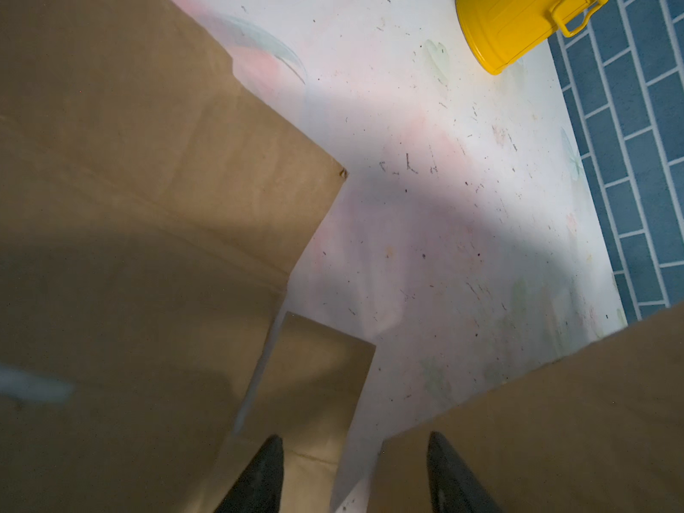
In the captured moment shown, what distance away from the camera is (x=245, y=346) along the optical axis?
11.7 centimetres

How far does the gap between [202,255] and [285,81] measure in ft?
0.349

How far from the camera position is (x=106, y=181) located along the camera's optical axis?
3.86 inches

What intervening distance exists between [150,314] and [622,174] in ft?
2.402

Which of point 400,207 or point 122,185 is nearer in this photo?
point 122,185

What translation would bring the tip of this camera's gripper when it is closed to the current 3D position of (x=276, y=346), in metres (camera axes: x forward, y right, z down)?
(0.036, -0.031, -0.021)

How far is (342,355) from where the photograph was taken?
144mm

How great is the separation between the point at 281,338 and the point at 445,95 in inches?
9.82

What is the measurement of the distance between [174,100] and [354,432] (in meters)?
0.155

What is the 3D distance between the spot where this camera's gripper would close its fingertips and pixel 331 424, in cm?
4.5

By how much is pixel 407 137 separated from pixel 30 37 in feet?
0.624

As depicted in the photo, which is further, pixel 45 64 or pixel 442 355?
pixel 442 355

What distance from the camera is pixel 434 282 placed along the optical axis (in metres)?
0.202

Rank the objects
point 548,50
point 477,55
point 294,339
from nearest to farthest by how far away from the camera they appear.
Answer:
point 294,339, point 477,55, point 548,50

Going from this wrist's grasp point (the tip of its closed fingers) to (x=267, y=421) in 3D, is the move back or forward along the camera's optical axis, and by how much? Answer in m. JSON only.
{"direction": "forward", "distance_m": 0.026}

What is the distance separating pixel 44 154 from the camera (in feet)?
0.298

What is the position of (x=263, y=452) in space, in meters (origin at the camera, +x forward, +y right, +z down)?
(0.080, -0.023, 0.053)

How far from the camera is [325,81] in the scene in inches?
7.24

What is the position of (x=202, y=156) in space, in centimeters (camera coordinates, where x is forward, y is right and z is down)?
(11.6, -5.4, -3.5)

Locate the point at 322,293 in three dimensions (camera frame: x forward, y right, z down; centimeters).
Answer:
(14.8, -1.0, 1.9)

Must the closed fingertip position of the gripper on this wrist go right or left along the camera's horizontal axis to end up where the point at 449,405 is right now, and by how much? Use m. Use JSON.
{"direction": "right", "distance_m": 0.070}

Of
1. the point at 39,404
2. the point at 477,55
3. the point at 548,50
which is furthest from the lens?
the point at 548,50

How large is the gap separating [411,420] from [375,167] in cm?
14.8

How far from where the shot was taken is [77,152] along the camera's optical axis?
3.73 inches

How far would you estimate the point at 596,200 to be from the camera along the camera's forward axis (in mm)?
553

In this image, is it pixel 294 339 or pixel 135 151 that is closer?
pixel 135 151

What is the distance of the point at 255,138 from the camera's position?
0.452ft
